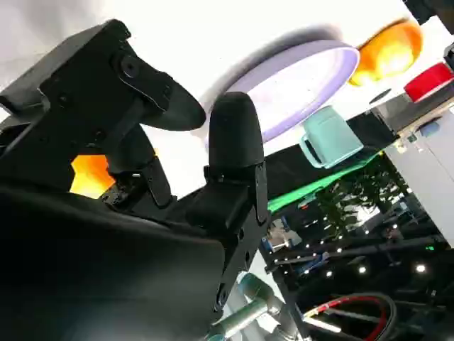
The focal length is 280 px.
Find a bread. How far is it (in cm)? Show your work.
Location: (386, 52)
Edges: (374, 35), (395, 76)
Apparent span = √((395 - 374)² + (76 - 35)²) = 46 px
Physical span ≈ 5.7 cm
Distance from the camera = focal length · physical span / apparent span = 280 · 5.7 / 46 = 34.7 cm
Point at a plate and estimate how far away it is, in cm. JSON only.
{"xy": [298, 81], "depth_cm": 32.5}
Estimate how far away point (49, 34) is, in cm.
13.1
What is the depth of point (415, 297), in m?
3.643
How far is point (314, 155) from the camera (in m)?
0.523
